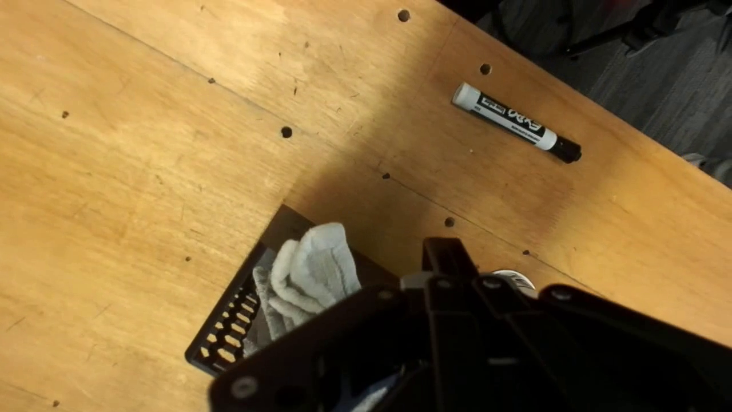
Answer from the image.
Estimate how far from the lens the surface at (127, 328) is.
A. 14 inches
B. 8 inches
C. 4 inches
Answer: A
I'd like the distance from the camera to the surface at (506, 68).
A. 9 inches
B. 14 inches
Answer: B
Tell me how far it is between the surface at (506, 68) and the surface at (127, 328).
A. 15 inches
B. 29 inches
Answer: A
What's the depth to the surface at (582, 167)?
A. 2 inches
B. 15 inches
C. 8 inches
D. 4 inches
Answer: B
